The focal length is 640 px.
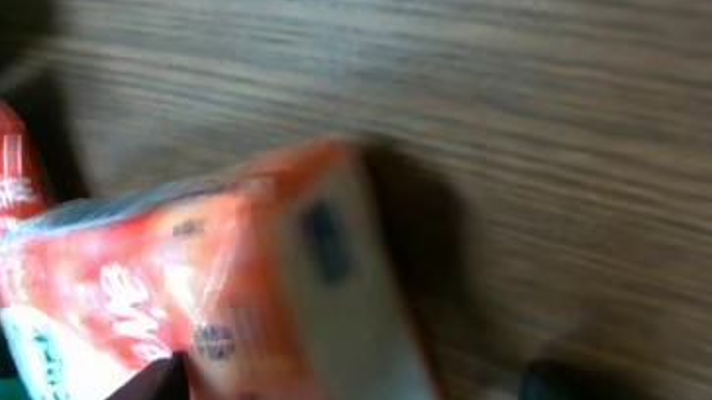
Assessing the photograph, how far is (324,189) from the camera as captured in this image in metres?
0.088

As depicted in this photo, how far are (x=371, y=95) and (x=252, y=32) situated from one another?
0.93 inches

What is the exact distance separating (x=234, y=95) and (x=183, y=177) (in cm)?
2.2

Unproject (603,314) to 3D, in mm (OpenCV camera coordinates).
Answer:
(34, 16, 88)

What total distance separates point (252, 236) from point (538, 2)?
0.153 ft

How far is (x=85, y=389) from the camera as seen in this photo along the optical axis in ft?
0.360

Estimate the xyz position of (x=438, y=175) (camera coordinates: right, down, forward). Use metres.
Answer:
(0.012, -0.004, 0.093)

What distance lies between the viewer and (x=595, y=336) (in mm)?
90

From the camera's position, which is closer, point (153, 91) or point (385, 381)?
point (385, 381)

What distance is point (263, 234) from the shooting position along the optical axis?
8.1 centimetres

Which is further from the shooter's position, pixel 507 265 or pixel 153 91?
pixel 153 91

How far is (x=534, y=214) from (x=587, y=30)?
0.026m

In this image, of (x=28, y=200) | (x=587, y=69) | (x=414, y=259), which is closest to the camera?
(x=587, y=69)

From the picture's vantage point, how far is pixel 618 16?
0.246ft

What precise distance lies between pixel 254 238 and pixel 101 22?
0.065 meters

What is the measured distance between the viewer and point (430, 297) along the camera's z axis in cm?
10.1

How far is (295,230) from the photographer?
0.083 metres

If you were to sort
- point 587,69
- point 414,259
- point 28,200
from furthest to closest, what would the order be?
point 28,200 > point 414,259 > point 587,69

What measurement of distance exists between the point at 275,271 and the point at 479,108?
0.035 m

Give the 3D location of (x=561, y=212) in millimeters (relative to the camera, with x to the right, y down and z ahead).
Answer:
(28, 2, 86)

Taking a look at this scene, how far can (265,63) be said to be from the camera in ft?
0.337

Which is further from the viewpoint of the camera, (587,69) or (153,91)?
(153,91)

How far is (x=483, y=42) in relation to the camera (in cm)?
8.4
